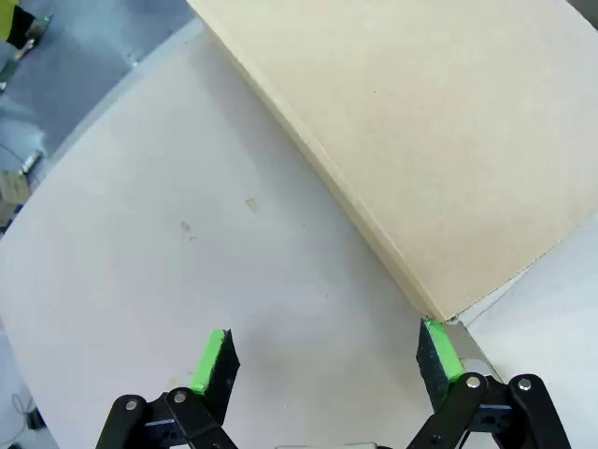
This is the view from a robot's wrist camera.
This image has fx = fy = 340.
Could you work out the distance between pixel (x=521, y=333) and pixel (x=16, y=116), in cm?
about 232 cm

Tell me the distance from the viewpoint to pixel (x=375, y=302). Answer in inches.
about 9 in

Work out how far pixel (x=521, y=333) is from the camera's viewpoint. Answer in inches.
about 8 in

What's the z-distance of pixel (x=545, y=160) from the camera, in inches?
about 5 in

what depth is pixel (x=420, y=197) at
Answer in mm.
about 130 mm

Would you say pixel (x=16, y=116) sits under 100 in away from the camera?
yes

